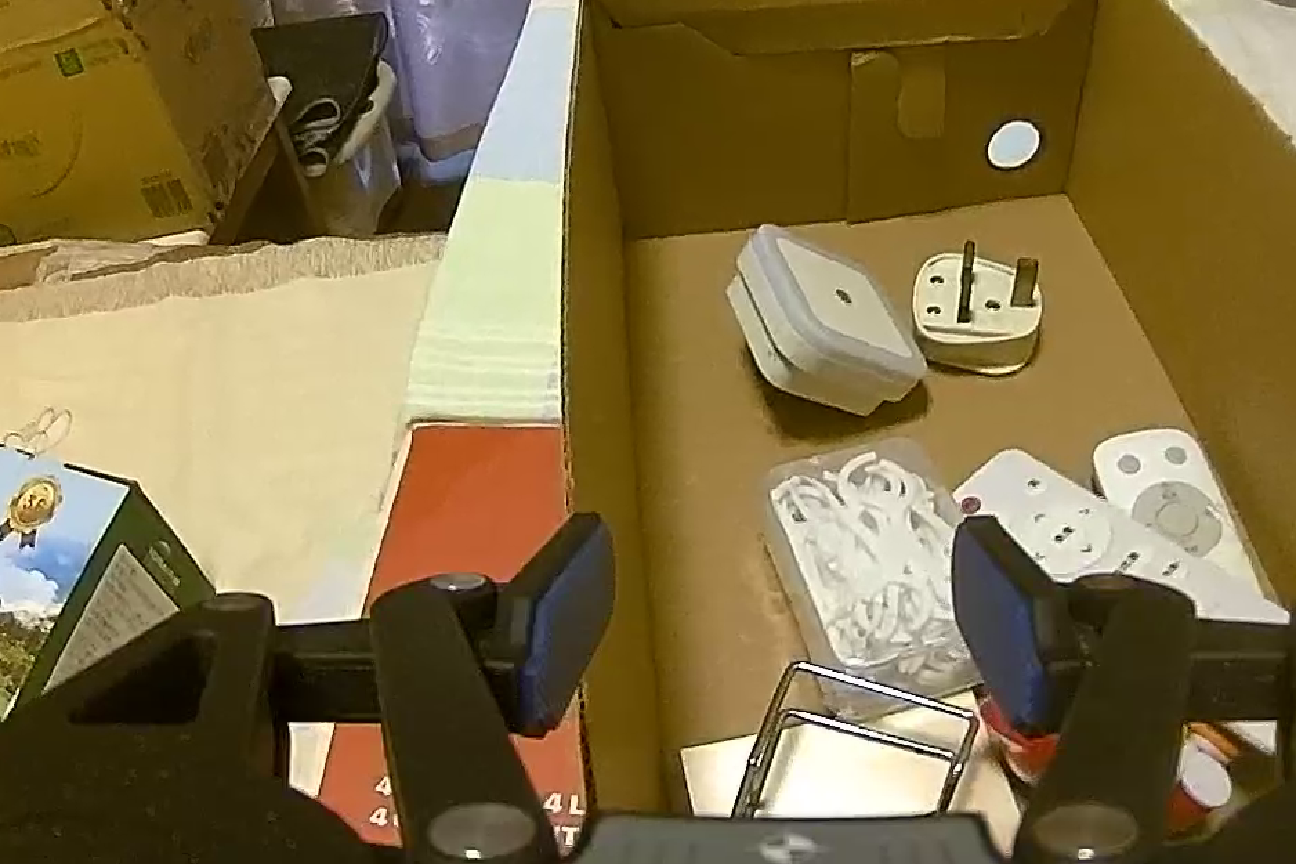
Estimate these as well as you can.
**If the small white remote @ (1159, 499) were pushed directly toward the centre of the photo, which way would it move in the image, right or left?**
Left

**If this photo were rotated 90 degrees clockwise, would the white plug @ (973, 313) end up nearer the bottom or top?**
Bottom

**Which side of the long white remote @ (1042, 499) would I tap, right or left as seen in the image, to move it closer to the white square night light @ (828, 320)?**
Right

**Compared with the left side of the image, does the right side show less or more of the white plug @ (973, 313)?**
More

